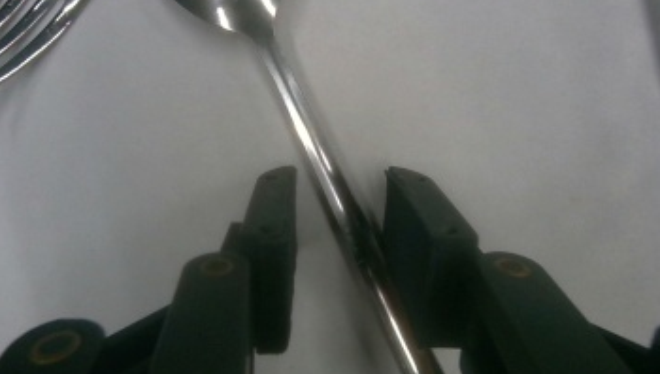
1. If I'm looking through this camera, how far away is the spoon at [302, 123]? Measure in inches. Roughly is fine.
About 4 in
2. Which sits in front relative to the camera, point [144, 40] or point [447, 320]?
Point [447, 320]
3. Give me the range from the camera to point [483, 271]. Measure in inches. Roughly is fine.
About 3 in
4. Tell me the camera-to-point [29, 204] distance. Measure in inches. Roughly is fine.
About 4 in
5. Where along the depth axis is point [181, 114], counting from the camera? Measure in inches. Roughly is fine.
About 4 in
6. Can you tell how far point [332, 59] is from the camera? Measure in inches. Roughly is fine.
About 4 in
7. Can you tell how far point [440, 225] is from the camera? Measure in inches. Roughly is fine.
About 3 in
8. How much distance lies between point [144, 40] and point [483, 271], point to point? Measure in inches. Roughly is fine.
About 4 in
